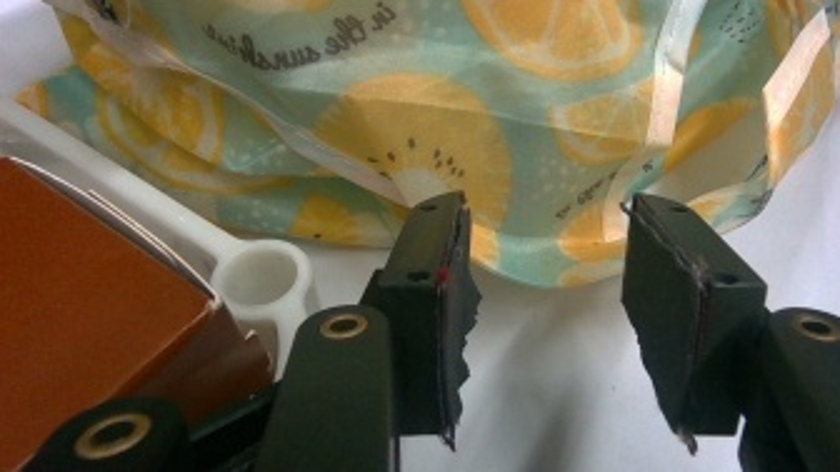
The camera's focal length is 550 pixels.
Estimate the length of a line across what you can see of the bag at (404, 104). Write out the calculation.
True size ~ 18.1 cm
Endpoints: (26, 104), (833, 104)
Size in pixels = 833 - 26 = 807 px
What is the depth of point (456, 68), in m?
0.102
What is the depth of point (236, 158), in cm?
11.0
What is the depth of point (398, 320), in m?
0.069
